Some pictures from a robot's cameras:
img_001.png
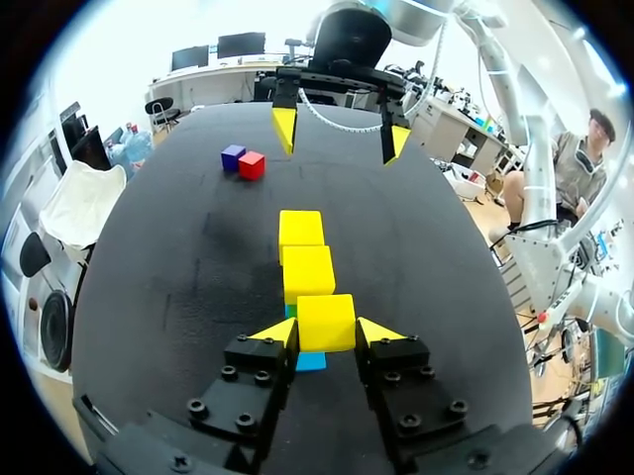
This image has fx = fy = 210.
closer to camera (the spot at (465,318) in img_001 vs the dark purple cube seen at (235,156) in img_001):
The spot at (465,318) in img_001.
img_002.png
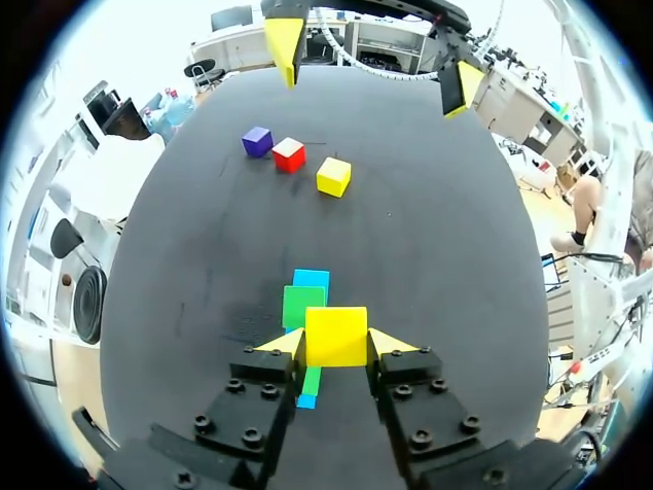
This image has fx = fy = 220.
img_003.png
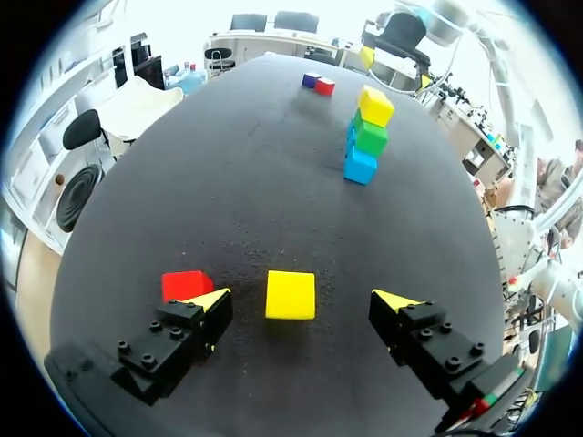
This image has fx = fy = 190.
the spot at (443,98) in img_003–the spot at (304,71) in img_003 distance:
205.3 cm.
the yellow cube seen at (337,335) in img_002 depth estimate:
10.2 cm.
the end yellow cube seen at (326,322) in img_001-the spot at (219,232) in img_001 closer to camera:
The end yellow cube seen at (326,322) in img_001.
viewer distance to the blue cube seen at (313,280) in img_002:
18.4 cm.
